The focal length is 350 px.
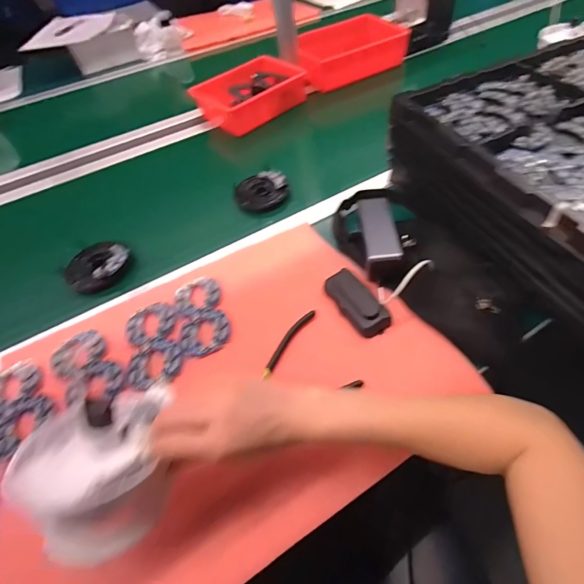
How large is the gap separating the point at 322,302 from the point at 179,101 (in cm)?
115.4

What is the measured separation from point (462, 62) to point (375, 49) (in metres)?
0.32

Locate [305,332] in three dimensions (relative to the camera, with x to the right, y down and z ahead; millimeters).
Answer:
(22, 53, 468)

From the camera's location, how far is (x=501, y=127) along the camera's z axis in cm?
45.9

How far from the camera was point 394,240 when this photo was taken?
0.48 meters

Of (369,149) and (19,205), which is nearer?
(19,205)

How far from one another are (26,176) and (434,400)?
3.066ft

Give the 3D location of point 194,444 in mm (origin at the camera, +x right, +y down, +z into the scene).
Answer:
(-72, 115, 287)

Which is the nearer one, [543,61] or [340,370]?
[340,370]

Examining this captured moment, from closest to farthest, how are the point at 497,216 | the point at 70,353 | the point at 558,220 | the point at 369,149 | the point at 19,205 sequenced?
the point at 558,220 → the point at 497,216 → the point at 70,353 → the point at 19,205 → the point at 369,149

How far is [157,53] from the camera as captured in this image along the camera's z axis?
1163 millimetres

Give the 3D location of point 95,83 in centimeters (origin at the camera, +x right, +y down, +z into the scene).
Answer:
(-63.5, -68.9, 117.2)

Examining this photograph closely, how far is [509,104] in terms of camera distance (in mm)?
500

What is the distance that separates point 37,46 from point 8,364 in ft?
3.73

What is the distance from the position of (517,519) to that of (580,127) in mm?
506

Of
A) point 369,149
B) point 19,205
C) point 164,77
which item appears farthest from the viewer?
point 164,77

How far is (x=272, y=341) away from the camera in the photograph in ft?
1.53

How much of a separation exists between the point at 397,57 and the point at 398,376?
0.91m

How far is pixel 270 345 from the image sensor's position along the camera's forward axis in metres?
0.46

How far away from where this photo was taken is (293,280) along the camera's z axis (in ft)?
1.70

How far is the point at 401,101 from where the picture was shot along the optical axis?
51.7 centimetres

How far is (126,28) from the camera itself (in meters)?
1.16

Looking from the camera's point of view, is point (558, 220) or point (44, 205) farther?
point (44, 205)
